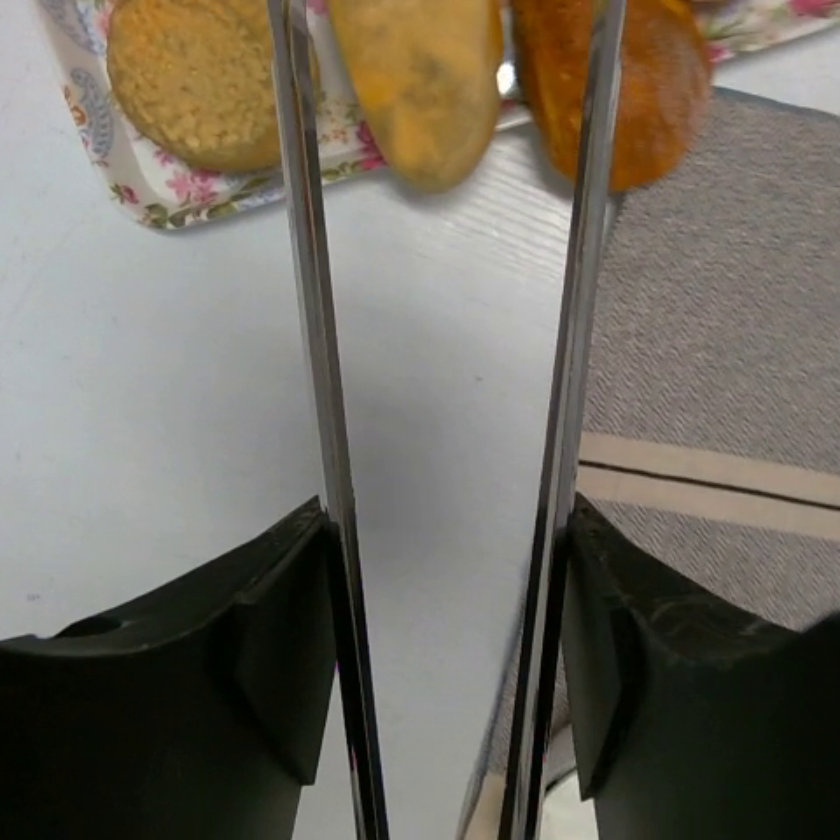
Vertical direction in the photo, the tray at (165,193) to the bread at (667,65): up.
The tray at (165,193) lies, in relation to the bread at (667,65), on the left side of it in the image.
